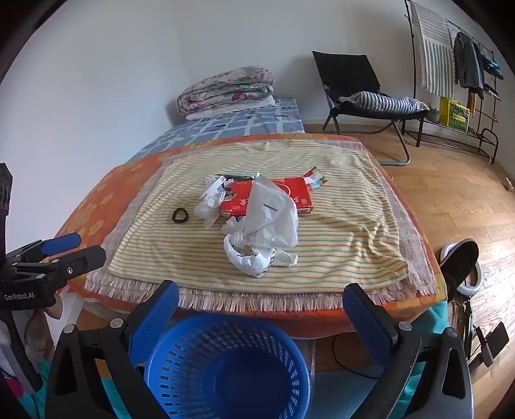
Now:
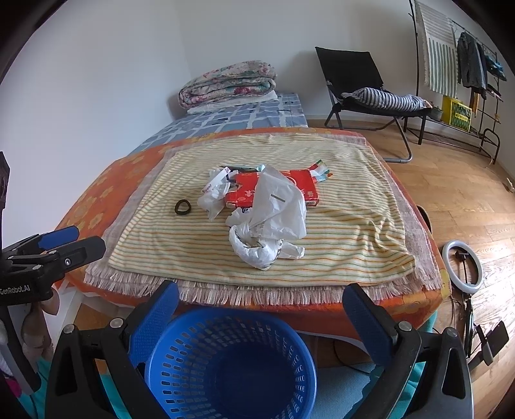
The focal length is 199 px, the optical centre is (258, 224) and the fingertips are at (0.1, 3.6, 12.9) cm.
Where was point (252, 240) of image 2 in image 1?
[246, 248]
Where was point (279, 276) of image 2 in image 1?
[272, 283]
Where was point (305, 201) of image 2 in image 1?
[298, 209]
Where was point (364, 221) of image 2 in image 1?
[358, 227]
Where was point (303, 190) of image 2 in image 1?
[297, 198]
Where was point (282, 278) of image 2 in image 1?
[275, 285]
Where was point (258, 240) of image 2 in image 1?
[251, 249]
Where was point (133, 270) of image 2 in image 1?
[132, 277]
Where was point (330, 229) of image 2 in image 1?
[324, 236]
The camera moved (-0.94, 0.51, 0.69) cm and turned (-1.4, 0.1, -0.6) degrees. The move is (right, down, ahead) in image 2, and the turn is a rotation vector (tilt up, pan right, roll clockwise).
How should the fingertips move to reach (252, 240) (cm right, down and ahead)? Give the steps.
Match in image 1: (246, 248)
Lens distortion: small
With the camera's turn undone = (246, 248) rotated by (1.4, -0.1, 0.6) degrees = (245, 243)
Shift in x = 245 − 252 = -7 px, too small to triangulate
Estimated depth ≈ 25.4 cm
Right of the camera = (x − centre x) × depth ÷ focal length = (252 − 258) × 25.4 ÷ 199 = -0.8 cm
Down from the camera = (y − centre y) × depth ÷ focal length = (240 − 224) × 25.4 ÷ 199 = 2.0 cm
From the fingertips = (right, down, depth) − fingertips = (-0.8, 2.0, 25.4) − (0.1, 3.6, 12.9) = (-0.9, -1.6, 12.5) cm
Between the fingers? no
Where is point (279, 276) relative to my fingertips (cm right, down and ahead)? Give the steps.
Match in image 1: (272, 283)
Lens distortion: small
With the camera's turn undone = (272, 283) rotated by (1.4, -0.1, 0.6) degrees = (271, 278)
Shift in x = 271 − 279 = -8 px, too small to triangulate
Estimated depth ≈ 24.9 cm
Right of the camera = (x − centre x) × depth ÷ focal length = (279 − 258) × 24.9 ÷ 199 = 2.6 cm
Down from the camera = (y − centre y) × depth ÷ focal length = (276 − 224) × 24.9 ÷ 199 = 6.5 cm
From the fingertips = (right, down, depth) − fingertips = (2.6, 6.5, 24.9) − (0.1, 3.6, 12.9) = (2.5, 2.9, 12.0) cm
Between the fingers? no
